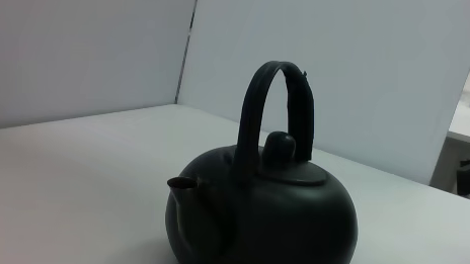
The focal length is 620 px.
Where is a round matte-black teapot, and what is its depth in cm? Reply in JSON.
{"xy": [260, 222], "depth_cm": 37.5}
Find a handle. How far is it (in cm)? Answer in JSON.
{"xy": [299, 92], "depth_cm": 44.1}
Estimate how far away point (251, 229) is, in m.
0.37
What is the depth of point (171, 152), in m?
0.70
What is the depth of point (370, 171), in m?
0.84
